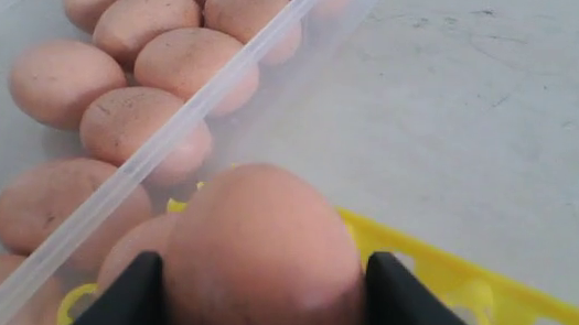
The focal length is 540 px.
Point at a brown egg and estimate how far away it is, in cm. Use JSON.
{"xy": [57, 76], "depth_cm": 24.4}
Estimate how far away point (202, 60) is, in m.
0.239
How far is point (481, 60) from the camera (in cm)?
29.2
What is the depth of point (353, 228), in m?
0.196
